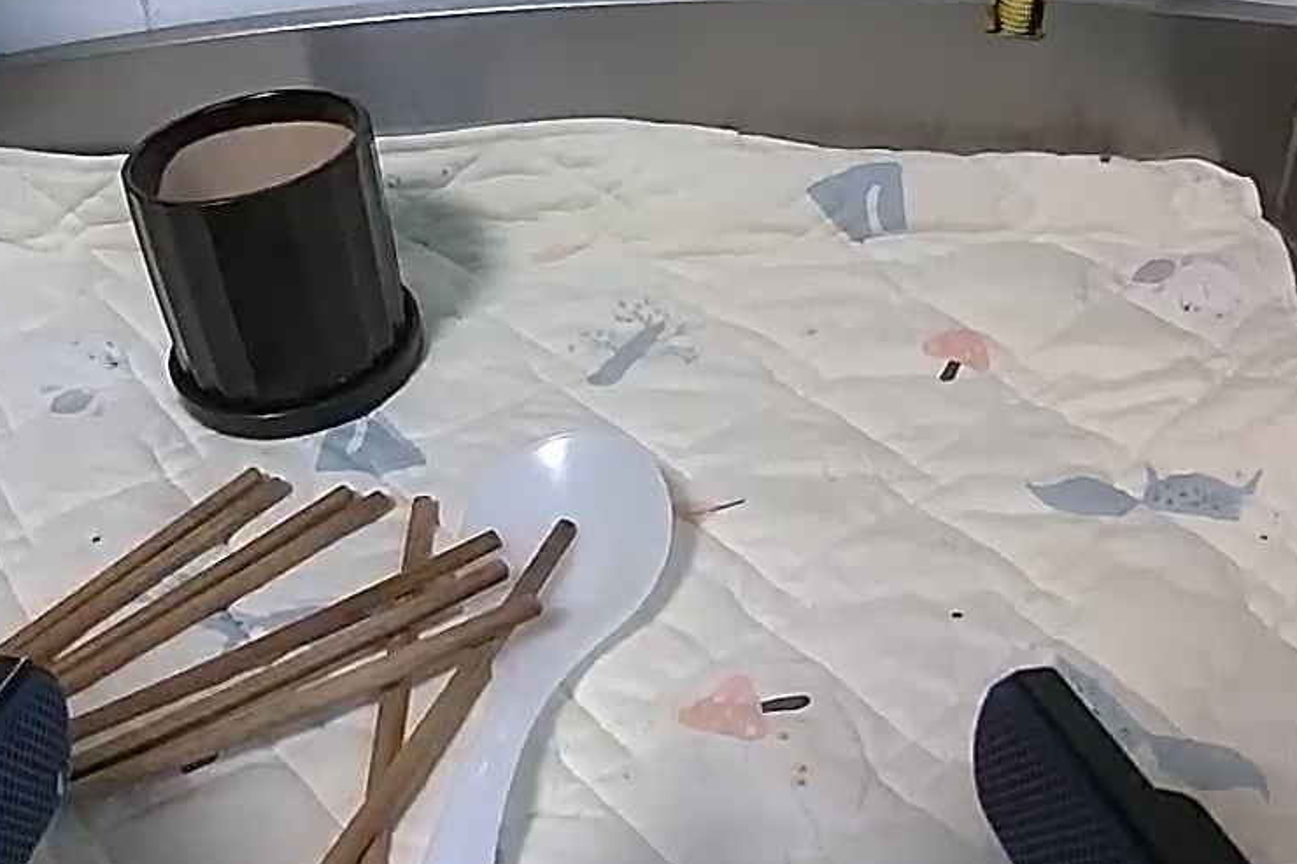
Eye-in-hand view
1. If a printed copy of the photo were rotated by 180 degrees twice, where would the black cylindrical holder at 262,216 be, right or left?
Left
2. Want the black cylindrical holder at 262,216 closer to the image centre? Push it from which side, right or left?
Left
